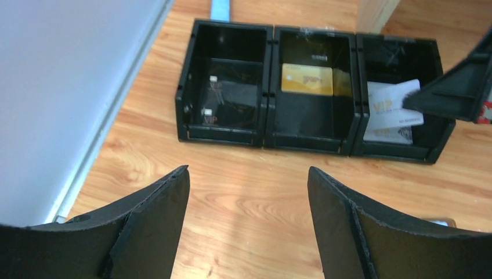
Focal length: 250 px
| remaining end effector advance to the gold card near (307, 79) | 26.9 cm |
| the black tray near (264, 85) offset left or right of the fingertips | Right: 1.9 cm |
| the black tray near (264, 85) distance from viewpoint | 33.1 cm |
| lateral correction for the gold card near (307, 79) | Right |
